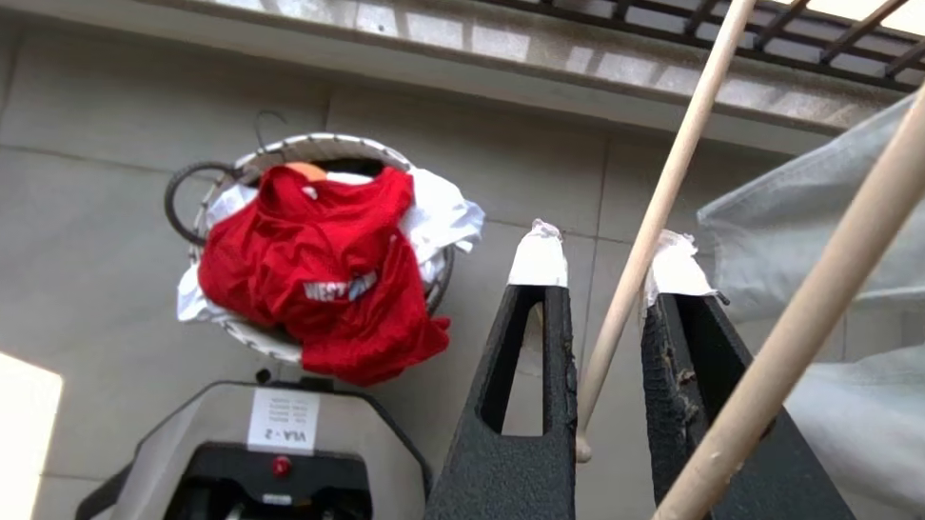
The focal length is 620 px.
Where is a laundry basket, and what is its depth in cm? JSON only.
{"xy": [338, 152], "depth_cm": 93.9}
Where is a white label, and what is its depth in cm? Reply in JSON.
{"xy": [283, 410], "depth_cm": 96.5}
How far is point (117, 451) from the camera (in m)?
1.163
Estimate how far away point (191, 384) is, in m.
1.185
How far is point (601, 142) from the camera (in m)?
1.310
